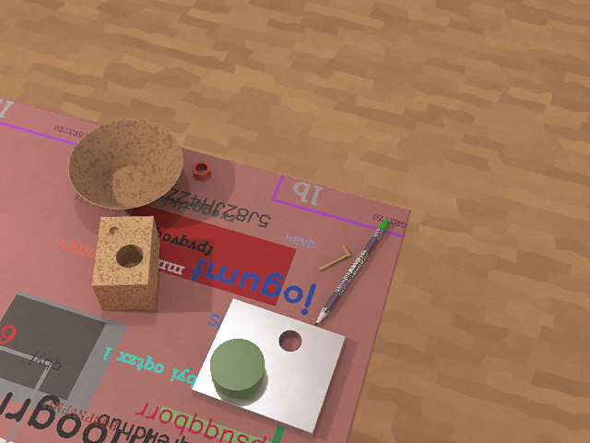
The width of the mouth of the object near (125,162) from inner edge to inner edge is 11.6 cm.
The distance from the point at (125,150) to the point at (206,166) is 8.9 cm.
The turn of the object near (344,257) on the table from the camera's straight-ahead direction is 56 degrees.
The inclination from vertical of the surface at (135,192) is 90 degrees.
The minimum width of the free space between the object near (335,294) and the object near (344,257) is 0.7 cm.
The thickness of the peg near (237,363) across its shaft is 4.9 cm.
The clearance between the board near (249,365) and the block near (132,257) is 6.9 cm.
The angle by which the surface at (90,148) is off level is 54 degrees.
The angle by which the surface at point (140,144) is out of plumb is 37 degrees.
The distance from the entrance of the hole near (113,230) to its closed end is 0.4 cm.
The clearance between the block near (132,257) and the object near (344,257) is 16.3 cm.
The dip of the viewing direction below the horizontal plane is 56 degrees.
